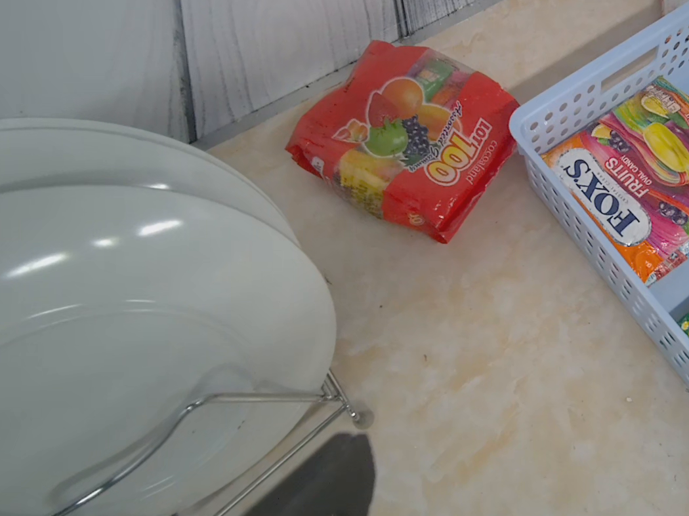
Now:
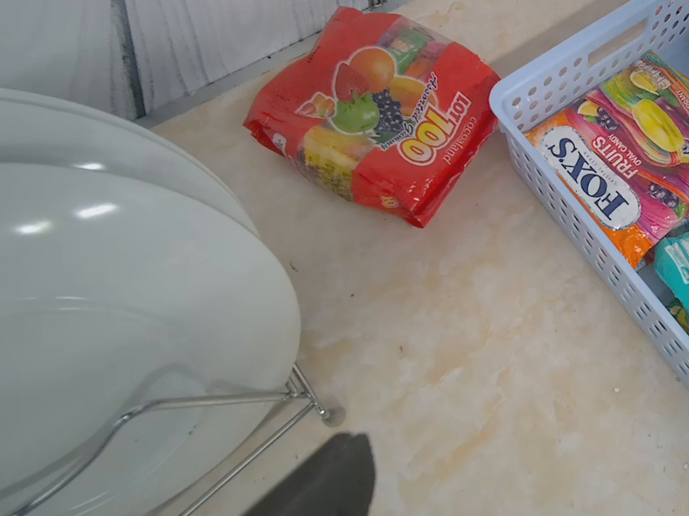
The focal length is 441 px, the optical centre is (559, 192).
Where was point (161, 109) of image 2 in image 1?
[211, 134]
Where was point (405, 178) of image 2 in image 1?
[431, 197]
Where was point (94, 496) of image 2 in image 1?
[156, 480]
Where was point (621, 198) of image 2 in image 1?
[633, 216]
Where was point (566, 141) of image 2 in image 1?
[581, 163]
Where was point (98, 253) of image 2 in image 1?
[173, 261]
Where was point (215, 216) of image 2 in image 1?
[268, 230]
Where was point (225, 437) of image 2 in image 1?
[267, 434]
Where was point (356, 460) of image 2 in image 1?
on the gripper
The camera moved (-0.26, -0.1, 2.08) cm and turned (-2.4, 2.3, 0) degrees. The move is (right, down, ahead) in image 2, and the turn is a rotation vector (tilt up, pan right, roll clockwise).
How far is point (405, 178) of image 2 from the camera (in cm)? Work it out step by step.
Same point in image 1: (431, 197)
Lens distortion: small
With the camera's turn undone = (431, 197) rotated by (2.4, -2.3, 0) degrees = (412, 178)
Parallax in x = 412 - 405 = 7 px, too small to triangulate
Depth by eye ≈ 31.3 cm
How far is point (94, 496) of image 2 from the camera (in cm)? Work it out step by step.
Same point in image 1: (156, 480)
Lens distortion: small, but non-square pixels can throw off triangulation
Depth by eye ≈ 19.9 cm
